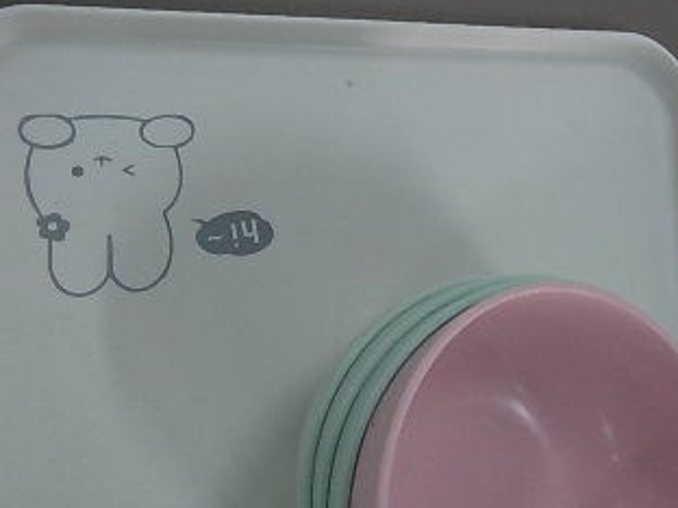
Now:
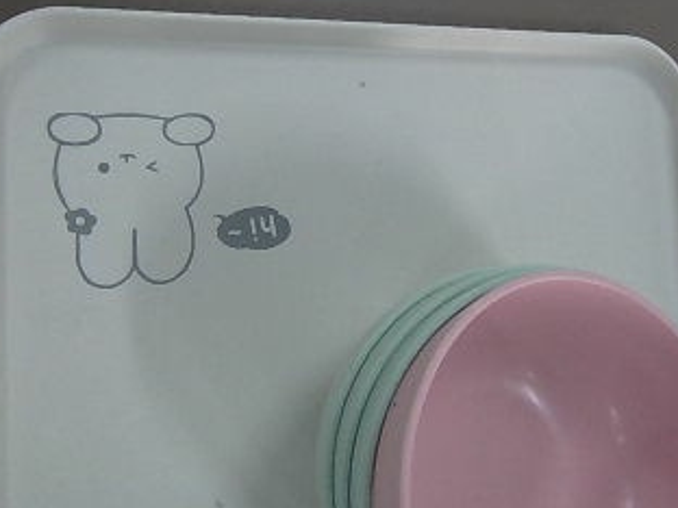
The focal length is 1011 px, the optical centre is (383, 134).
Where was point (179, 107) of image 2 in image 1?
[157, 108]
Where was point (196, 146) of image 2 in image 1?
[175, 148]
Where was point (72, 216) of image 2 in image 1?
[44, 221]
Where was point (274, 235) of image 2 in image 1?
[256, 240]
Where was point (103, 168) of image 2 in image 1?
[77, 171]
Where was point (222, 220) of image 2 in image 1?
[202, 225]
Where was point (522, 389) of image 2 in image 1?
[511, 405]
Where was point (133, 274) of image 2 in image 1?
[108, 281]
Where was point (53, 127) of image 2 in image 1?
[24, 129]
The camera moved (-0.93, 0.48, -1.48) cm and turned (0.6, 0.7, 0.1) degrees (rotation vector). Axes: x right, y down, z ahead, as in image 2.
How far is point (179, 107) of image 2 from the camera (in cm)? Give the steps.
In image 1: (157, 108)
Lens distortion: small
Corrected for the turn = (157, 108) rotated by (-0.6, -0.7, -0.1) degrees = (144, 119)
Parallax in x = 144 - 179 = -35 px
Pixels from centre = 144 - 383 = -239 px
Depth = (focal length · move right - pixels from centre · move ahead) / parallax = (1011 · (-0.93) - (-239) · (-1.48)) / (-35) = (-940.23 - 353.72) / (-35) = -1293.95 / (-35) = 37.0 cm
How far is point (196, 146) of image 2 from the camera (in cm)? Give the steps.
In image 1: (175, 148)
Lens distortion: small
Corrected for the turn = (175, 148) rotated by (-0.6, -0.7, -0.1) degrees = (162, 159)
Parallax in x = 162 - 196 = -34 px
Pixels from centre = 162 - 383 = -221 px
Depth = (focal length · move right - pixels from centre · move ahead) / parallax = (1011 · (-0.93) - (-221) · (-1.48)) / (-34) = (-940.23 - 327.08) / (-34) = -1267.31 / (-34) = 37.3 cm
